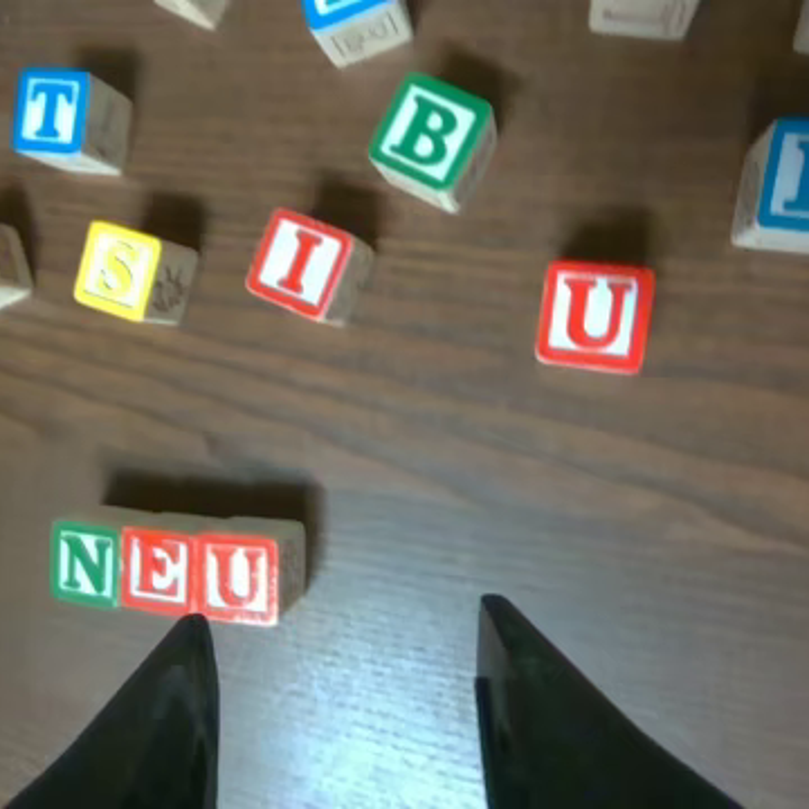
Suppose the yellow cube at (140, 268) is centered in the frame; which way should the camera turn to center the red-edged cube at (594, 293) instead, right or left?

right

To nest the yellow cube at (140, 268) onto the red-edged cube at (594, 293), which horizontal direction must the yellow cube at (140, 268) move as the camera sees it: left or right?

right

